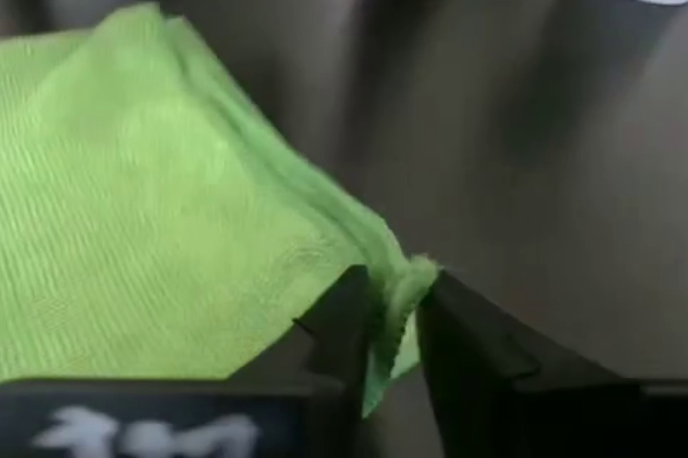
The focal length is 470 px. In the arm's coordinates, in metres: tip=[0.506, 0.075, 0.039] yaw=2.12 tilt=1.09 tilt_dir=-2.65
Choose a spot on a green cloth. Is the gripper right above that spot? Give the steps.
Green cloth: at (119, 231)
Spot straight below the gripper: (366, 360)
Error right in the picture ≈ -0.085 m
Error up in the picture ≈ 0.040 m
Picture right, in the arm's axes = (cos(yaw), sin(yaw)) = (cos(2.12), sin(2.12)) = (-0.522, 0.853)
Picture up, in the arm's axes = (-sin(yaw), cos(yaw)) = (-0.853, -0.522)
Move = error right × picture right + error up × picture up = -0.085 × (-0.522, 0.853) + 0.040 × (-0.853, -0.522) = (0.010, -0.093) m
New position = tip + move = (0.506, 0.075) + (0.010, -0.093) = (0.516, -0.018) m
Distance to move = √(0.010² + (-0.093)²) = 0.094 m
Lined up (within 0.02 m)? 0.094 ≥ 0.02, so no
